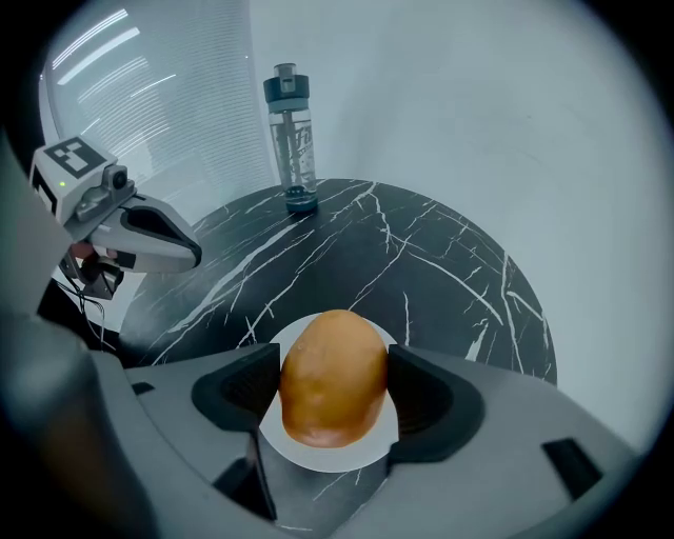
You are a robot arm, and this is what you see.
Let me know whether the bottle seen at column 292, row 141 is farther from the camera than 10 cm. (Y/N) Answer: Y
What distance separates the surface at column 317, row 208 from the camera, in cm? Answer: Somewhere near 32.2 cm.
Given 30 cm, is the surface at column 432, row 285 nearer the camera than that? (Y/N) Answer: Y
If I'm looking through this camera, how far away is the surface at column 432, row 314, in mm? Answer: Depth: 179 mm.
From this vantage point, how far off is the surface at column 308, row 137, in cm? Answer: 21.4 cm or so.
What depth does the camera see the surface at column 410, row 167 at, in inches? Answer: Around 15.8 in.
